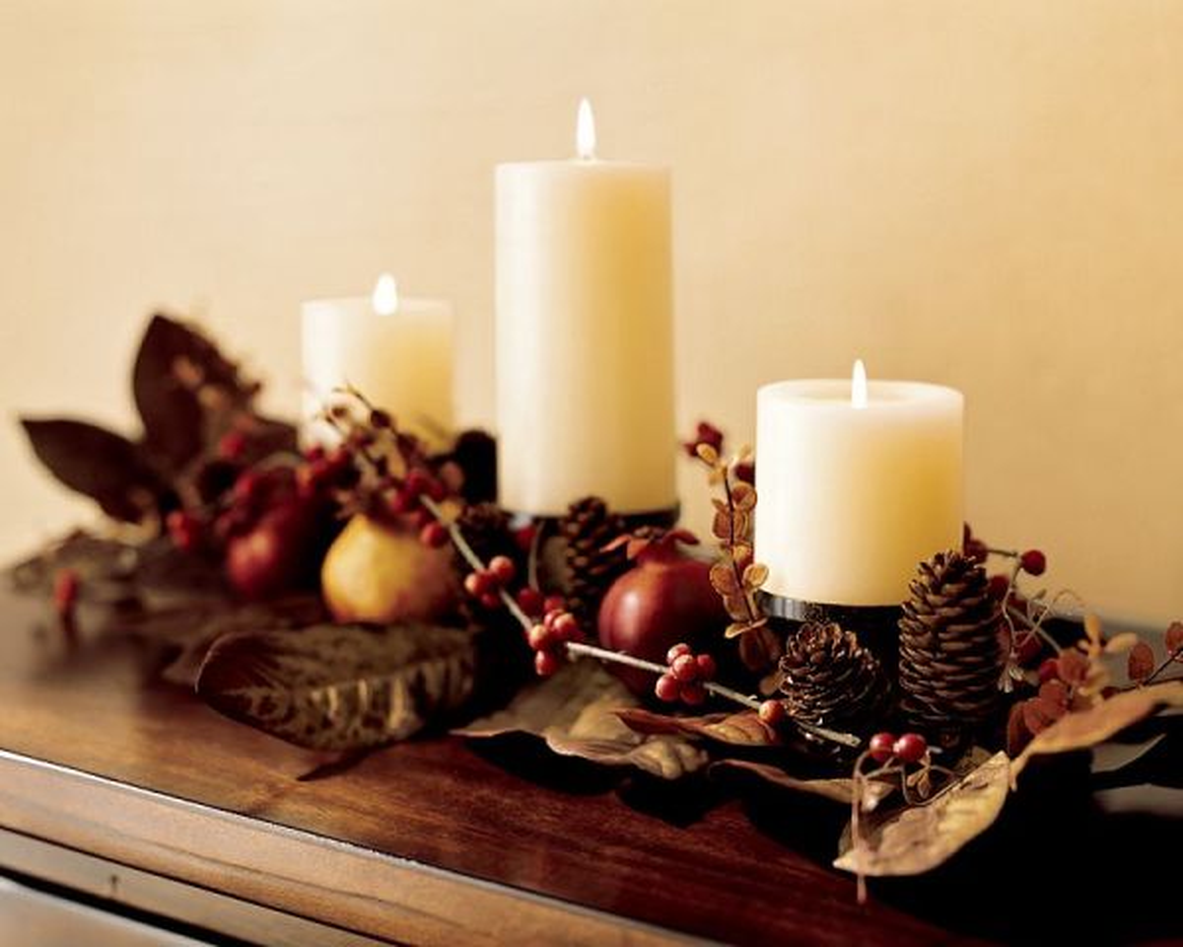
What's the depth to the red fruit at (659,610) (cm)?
The red fruit at (659,610) sits about 84.7 centimeters away.
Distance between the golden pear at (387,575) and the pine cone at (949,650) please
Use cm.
roughly 28.2 centimeters
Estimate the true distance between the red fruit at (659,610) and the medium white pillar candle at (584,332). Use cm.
I get 14.4 centimeters.
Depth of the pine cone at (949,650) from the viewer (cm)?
Looks like 76.7 centimeters.
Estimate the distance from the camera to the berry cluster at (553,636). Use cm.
That's 85.1 centimeters.
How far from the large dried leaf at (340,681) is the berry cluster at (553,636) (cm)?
I'd say 9.2 centimeters.
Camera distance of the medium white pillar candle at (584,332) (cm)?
It's about 92.9 centimeters away.
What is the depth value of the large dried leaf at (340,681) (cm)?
The large dried leaf at (340,681) sits about 87.4 centimeters away.
